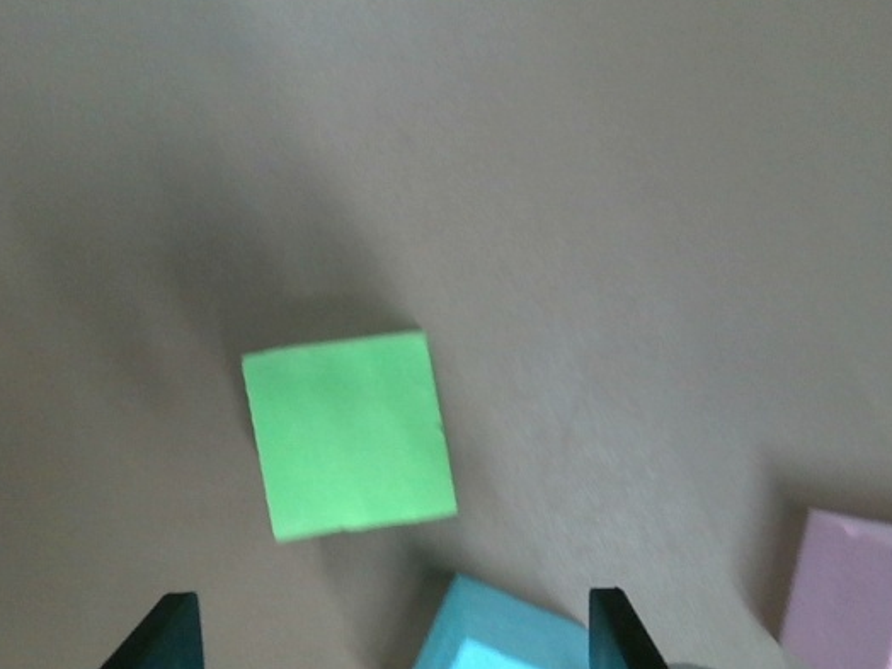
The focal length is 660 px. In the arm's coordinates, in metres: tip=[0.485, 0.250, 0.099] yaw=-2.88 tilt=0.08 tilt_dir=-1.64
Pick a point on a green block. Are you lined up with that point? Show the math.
Green block: pixel (351, 440)
Going straight down, the gripper lands at: (404, 493)
Gap right in the image ≈ -0.014 m
Gap up in the image ≈ 0.032 m
Image right, in the arm's axes = (cos(yaw), sin(yaw)) = (cos(-2.88), sin(-2.88)) = (-0.966, -0.259)
Image up, in the arm's axes = (-sin(yaw), cos(yaw)) = (0.259, -0.966)
Move = gap right × image right + gap up × image up = -0.014 × (-0.966, -0.259) + 0.032 × (0.259, -0.966) = (0.022, -0.027) m
Target = tip + move = (0.485, 0.250) + (0.022, -0.027) = (0.507, 0.223) m
Length of the move = √(0.022² + (-0.027)²) = 0.035 m
Lined up (within 0.02 m)? 0.035 ≥ 0.02, so no
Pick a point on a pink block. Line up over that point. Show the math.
Pink block: pixel (884, 610)
Going straight down, the gripper lands at: (404, 493)
Gap right in the image ≈ 0.166 m
Gap up in the image ≈ -0.033 m
Image right, in the arm's axes = (cos(yaw), sin(yaw)) = (cos(-2.88), sin(-2.88)) = (-0.966, -0.259)
Image up, in the arm's axes = (-sin(yaw), cos(yaw)) = (0.259, -0.966)
Move = gap right × image right + gap up × image up = 0.166 × (-0.966, -0.259) + (-0.033) × (0.259, -0.966) = (-0.169, -0.011) m
Target = tip + move = (0.485, 0.250) + (-0.169, -0.011) = (0.316, 0.239) m
Length of the move = √((-0.169)² + (-0.011)²) = 0.169 m
Already lined up (within 0.02 m)? 0.169 ≥ 0.02, so no
